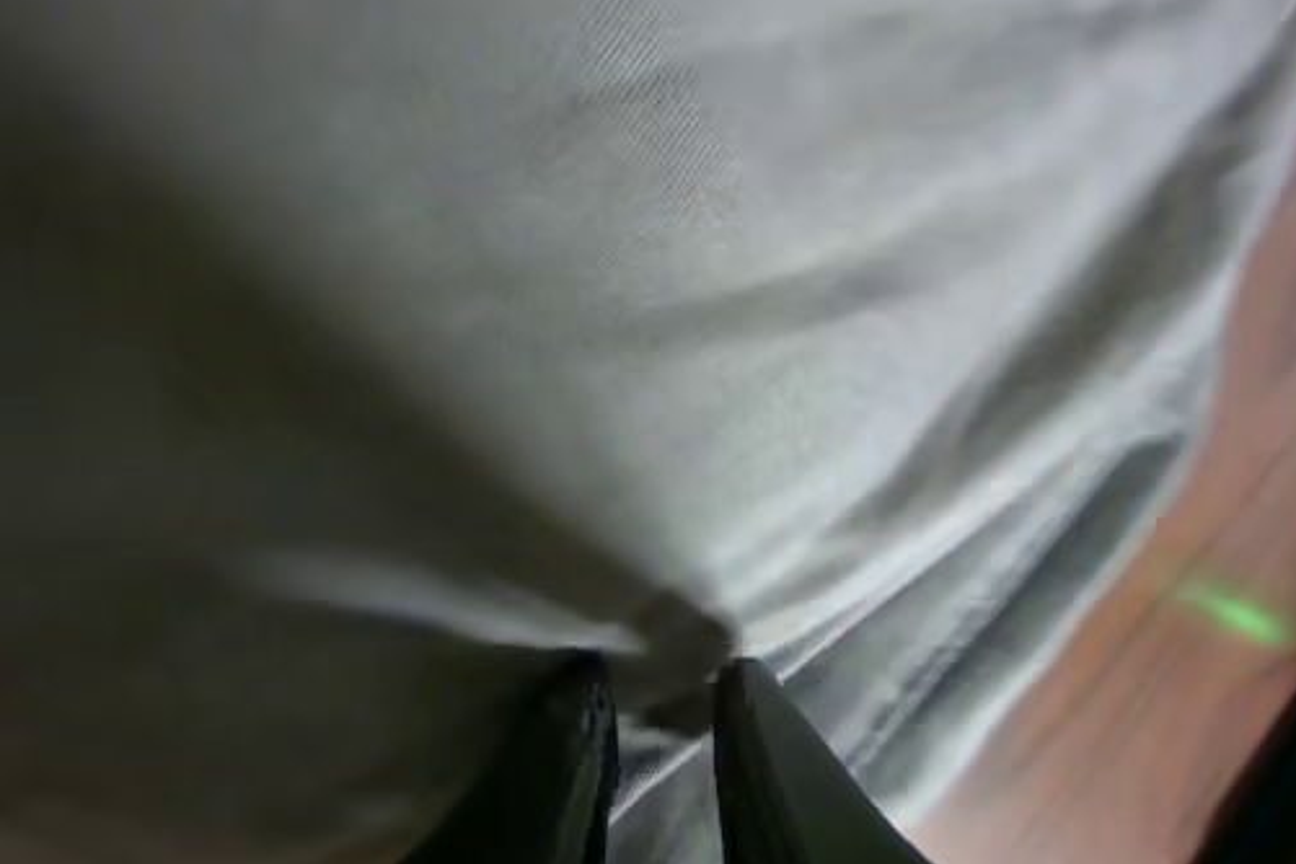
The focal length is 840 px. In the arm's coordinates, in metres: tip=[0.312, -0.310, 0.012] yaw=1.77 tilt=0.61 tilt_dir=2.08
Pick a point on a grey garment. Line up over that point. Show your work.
Grey garment: at (490, 301)
Going straight down, the gripper lands at: (571, 621)
Gap right in the picture ≈ -0.010 m
Gap up in the picture ≈ 0.044 m
Picture right, in the arm's axes = (cos(yaw), sin(yaw)) = (cos(1.77), sin(1.77)) = (-0.198, 0.980)
Picture up, in the arm's axes = (-sin(yaw), cos(yaw)) = (-0.980, -0.198)
Move = gap right · picture right + gap up · picture up = -0.010 · (-0.198, 0.980) + 0.044 · (-0.980, -0.198) = (-0.041, -0.019) m
New position = tip + move = (0.312, -0.310) + (-0.041, -0.019) = (0.271, -0.329) m
Distance to move = √((-0.041)² + (-0.019)²) = 0.045 m
Already lined up (within 0.02 m)? 0.045 ≥ 0.02, so no
